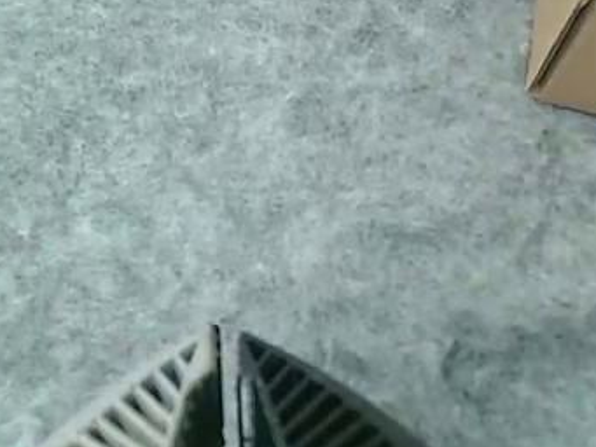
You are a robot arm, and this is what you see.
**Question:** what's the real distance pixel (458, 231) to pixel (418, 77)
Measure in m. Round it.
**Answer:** around 0.05 metres

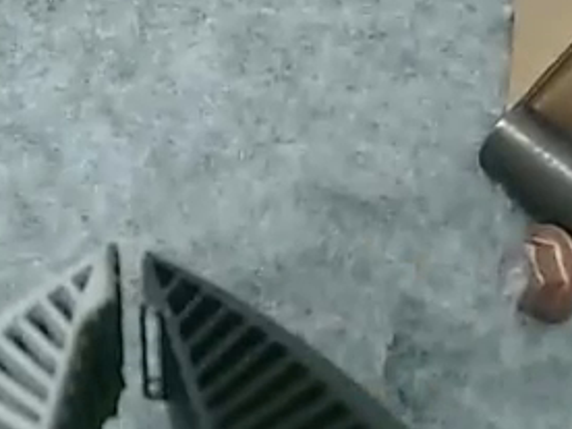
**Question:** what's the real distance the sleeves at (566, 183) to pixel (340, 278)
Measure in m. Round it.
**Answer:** around 0.05 metres

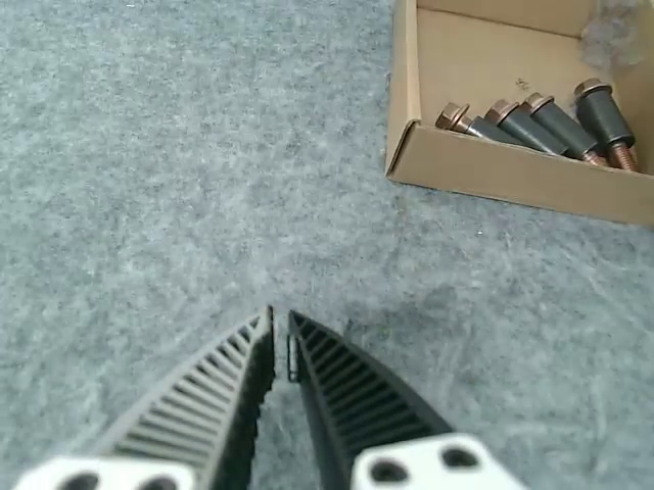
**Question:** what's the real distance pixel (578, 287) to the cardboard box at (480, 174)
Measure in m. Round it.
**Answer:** around 0.06 metres

